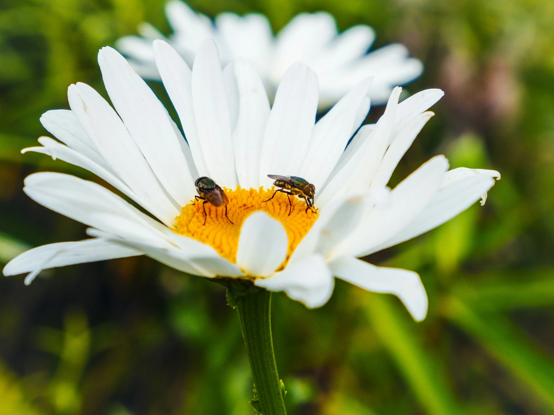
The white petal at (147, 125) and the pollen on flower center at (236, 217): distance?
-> 2.0 cm
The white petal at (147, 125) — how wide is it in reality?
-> 0.6 cm
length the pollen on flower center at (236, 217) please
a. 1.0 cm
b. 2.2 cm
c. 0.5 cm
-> b
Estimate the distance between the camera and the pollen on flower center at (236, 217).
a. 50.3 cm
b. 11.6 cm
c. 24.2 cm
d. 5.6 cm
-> b
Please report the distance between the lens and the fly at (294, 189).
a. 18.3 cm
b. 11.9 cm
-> b
